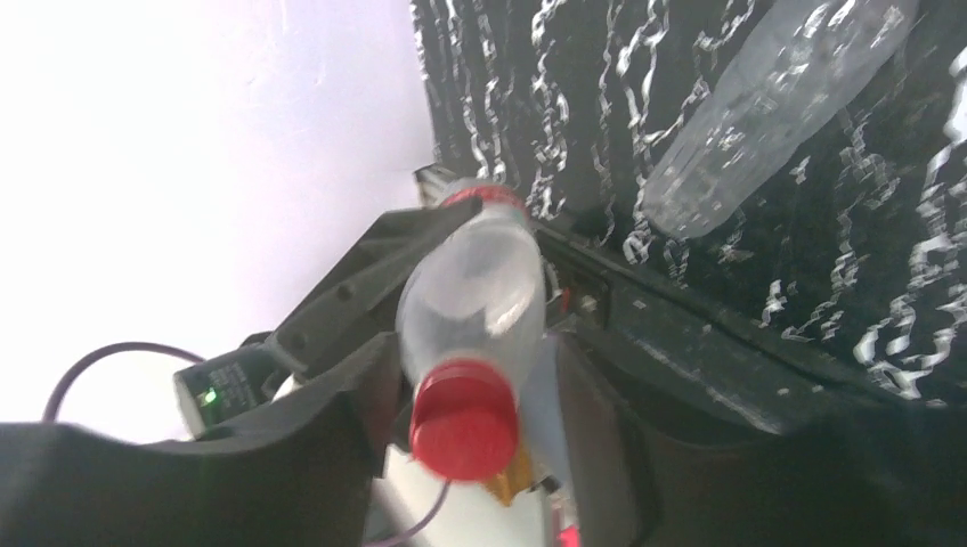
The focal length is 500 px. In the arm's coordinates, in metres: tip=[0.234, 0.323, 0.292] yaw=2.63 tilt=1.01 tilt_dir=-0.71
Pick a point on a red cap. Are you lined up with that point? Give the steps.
Red cap: pixel (464, 433)
Where the gripper would land if lowered straight down: (478, 341)
Error right in the picture: about 0.019 m (measured parallel to the ground, though from here the point appears left of the landing spot)
Error up in the picture: about -0.010 m
Picture right, in the arm's axes = (cos(yaw), sin(yaw)) = (cos(2.63), sin(2.63)) = (-0.872, 0.490)
Picture up, in the arm's axes = (-sin(yaw), cos(yaw)) = (-0.490, -0.872)
Move = error right * picture right + error up * picture up = 0.019 * (-0.872, 0.490) + (-0.010) * (-0.490, -0.872) = (-0.012, 0.018) m
Target = tip + move = (0.234, 0.323) + (-0.012, 0.018) = (0.222, 0.341) m
Distance to move = sqrt((-0.012)^2 + 0.018^2) = 0.022 m
Lined up (within 0.02 m)? 0.022 >= 0.02, so no
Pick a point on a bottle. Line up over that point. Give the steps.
Bottle: pixel (817, 48)
Where the gripper would land if lowered straight down: (478, 341)
Error right in the picture: about -0.037 m (measured parallel to the ground, though from here the point appears right of the landing spot)
Error up in the picture: about 0.043 m
Picture right, in the arm's axes = (cos(yaw), sin(yaw)) = (cos(2.63), sin(2.63)) = (-0.872, 0.490)
Picture up, in the arm's axes = (-sin(yaw), cos(yaw)) = (-0.490, -0.872)
Move = error right * picture right + error up * picture up = -0.037 * (-0.872, 0.490) + 0.043 * (-0.490, -0.872) = (0.011, -0.056) m
Target = tip + move = (0.234, 0.323) + (0.011, -0.056) = (0.245, 0.267) m
Distance to move = sqrt(0.011^2 + (-0.056)^2) = 0.057 m
Lined up already (within 0.02 m)? 0.057 >= 0.02, so no
